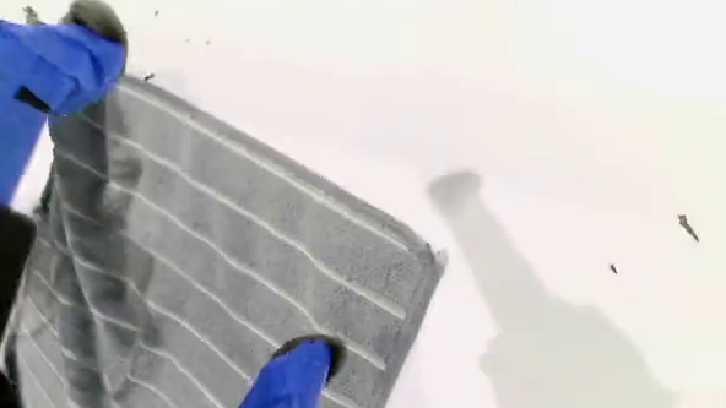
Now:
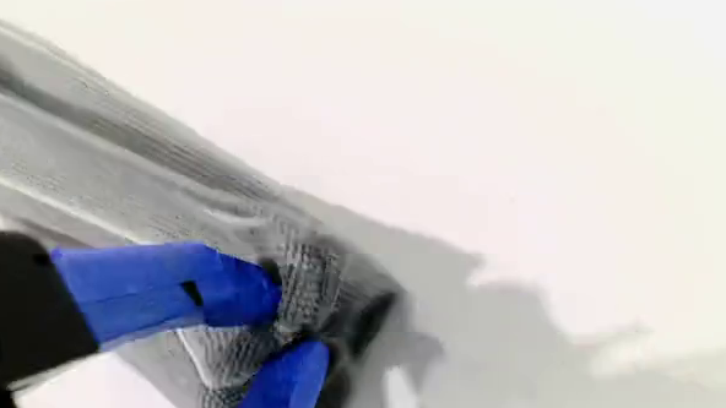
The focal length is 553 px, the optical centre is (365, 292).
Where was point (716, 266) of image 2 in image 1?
out of view
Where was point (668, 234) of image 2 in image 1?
out of view
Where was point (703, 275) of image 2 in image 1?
out of view
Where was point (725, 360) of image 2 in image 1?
out of view
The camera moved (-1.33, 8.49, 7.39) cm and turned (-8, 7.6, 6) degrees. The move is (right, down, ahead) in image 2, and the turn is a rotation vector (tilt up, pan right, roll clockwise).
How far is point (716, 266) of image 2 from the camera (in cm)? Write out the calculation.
Same point in image 1: out of view, so can't triangulate
Estimated depth ≈ 13.2 cm
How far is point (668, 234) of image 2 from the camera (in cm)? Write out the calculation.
Same point in image 1: out of view, so can't triangulate
Estimated depth ≈ 13.5 cm
